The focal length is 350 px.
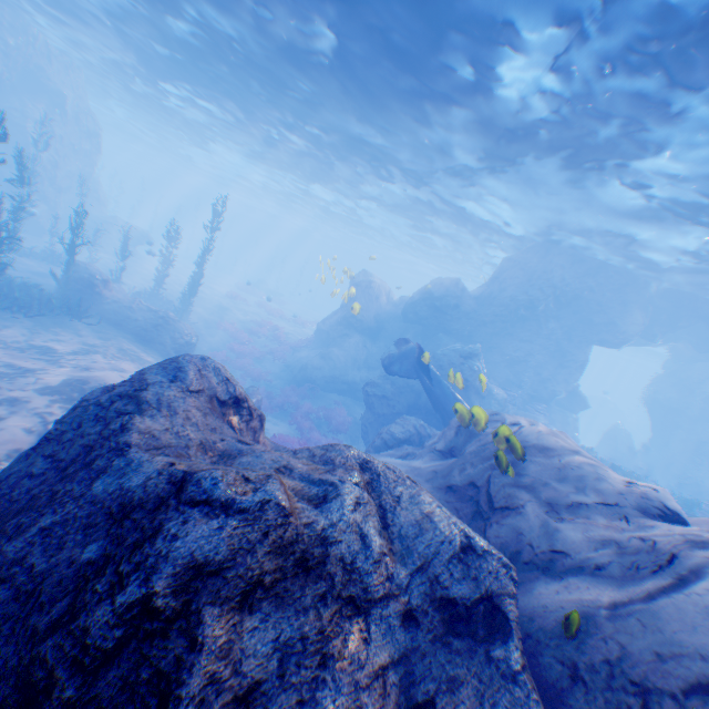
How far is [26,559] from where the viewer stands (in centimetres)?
244

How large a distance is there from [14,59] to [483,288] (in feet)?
107

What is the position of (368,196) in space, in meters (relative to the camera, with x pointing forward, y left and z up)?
(29.16, -1.14, 12.98)

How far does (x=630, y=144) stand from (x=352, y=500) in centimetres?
1380

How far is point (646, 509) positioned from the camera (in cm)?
517

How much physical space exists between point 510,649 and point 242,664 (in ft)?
8.20

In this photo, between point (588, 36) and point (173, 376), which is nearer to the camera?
point (173, 376)

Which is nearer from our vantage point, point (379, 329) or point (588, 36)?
point (588, 36)

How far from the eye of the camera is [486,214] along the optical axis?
72.1ft

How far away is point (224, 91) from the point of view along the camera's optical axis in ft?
65.0

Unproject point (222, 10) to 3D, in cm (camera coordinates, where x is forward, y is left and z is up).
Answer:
(1266, 473, 1229)

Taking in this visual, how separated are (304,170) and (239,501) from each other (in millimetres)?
31302

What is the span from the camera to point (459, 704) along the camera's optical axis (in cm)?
288

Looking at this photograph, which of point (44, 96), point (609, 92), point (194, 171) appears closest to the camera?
point (609, 92)

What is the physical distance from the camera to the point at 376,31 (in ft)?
34.8

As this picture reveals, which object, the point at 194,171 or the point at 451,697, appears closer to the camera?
the point at 451,697

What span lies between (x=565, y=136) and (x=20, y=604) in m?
15.9

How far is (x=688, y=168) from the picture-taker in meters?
10.9

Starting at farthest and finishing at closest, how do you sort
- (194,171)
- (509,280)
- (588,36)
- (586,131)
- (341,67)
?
(194,171) → (509,280) → (341,67) → (586,131) → (588,36)

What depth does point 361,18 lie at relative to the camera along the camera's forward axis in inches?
407

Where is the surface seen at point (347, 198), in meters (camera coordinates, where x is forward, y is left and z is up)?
(32.88, 0.67, 14.43)

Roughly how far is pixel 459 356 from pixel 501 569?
15.6 m

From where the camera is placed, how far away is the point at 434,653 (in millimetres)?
3135
